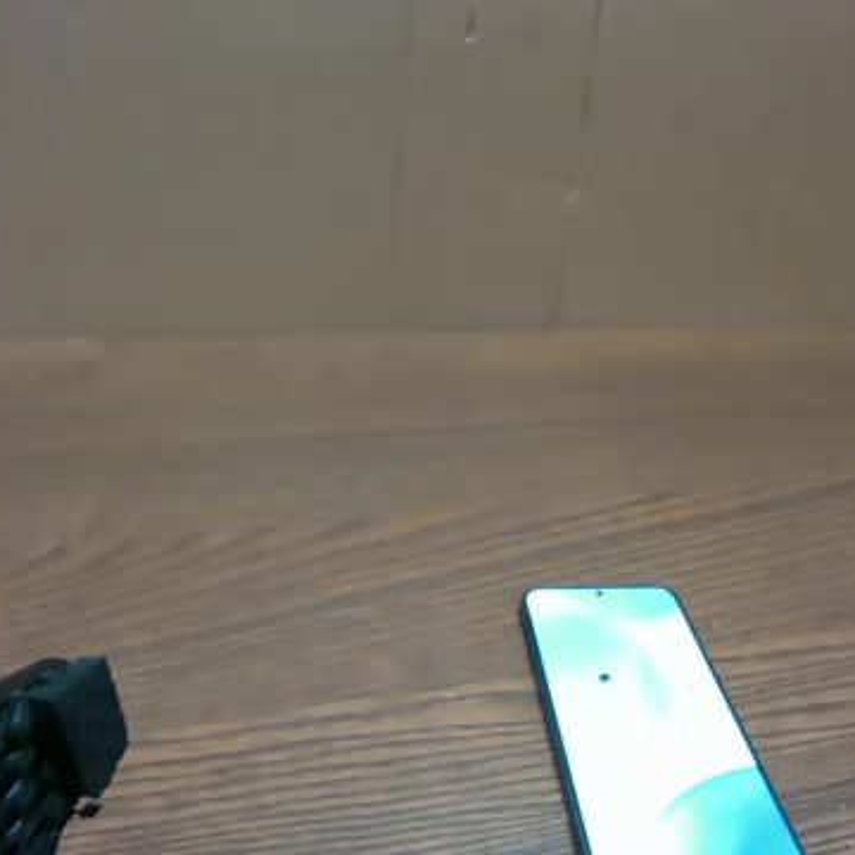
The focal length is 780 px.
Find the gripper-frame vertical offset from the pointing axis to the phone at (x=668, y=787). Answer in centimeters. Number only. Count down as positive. 16.4
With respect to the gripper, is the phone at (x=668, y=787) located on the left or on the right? right
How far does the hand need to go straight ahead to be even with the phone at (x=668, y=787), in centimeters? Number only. 12.0
